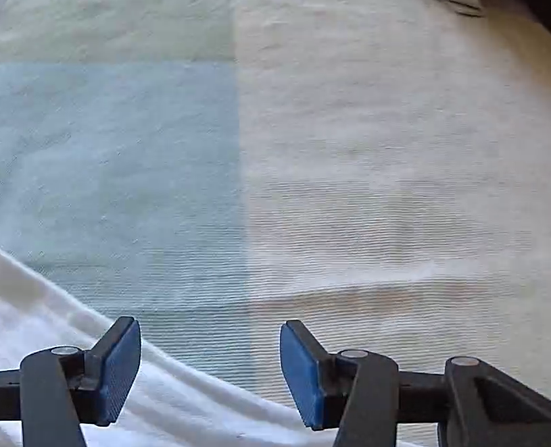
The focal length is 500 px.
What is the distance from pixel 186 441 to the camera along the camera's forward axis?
6.61 inches

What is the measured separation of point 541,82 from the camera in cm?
37.3

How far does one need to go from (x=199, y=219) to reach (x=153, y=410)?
0.323ft

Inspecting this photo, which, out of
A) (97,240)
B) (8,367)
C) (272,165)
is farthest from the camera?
(272,165)

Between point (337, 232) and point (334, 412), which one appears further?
point (337, 232)

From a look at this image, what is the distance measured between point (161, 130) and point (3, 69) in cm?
14.9

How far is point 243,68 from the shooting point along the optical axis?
334mm

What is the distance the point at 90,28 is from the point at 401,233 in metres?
0.289

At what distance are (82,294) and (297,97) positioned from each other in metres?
0.184

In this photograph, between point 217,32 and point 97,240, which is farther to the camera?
point 217,32

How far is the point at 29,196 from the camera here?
0.800 ft

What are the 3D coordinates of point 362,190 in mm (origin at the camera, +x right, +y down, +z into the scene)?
(46, -17, 262)

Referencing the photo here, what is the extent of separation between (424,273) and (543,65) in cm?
29.5

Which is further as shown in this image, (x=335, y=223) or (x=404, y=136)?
(x=404, y=136)

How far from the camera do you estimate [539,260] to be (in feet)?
0.780

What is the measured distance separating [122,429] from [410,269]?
143 mm

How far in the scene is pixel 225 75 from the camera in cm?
32.8

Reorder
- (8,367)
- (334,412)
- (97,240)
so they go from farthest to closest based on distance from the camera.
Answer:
(97,240) → (8,367) → (334,412)

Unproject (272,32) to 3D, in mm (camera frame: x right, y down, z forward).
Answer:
(0, -148, 373)

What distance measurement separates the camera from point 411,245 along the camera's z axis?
238 millimetres

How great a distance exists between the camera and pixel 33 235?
0.227m

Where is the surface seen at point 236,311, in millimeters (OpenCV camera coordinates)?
(-16, 37, 208)

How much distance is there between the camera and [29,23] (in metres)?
0.368
